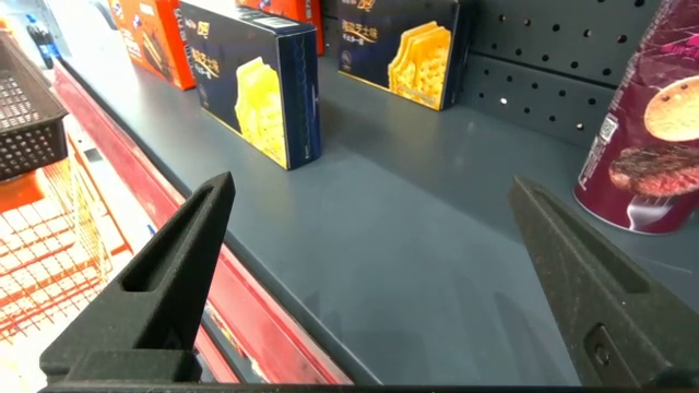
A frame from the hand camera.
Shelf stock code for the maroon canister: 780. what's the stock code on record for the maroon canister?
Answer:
The maroon canister's stock code is 780.
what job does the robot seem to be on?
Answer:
Probably stocking or picking shelf snacks
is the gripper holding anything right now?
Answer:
No, it's empty
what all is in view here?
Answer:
Dark blue and orange-red snack boxes, a maroon canister, a grey shelf with a perforated back, a dark basket, an orange wire cart and two black gripper fingers.
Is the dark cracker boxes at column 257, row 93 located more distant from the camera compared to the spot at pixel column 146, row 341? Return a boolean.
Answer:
true
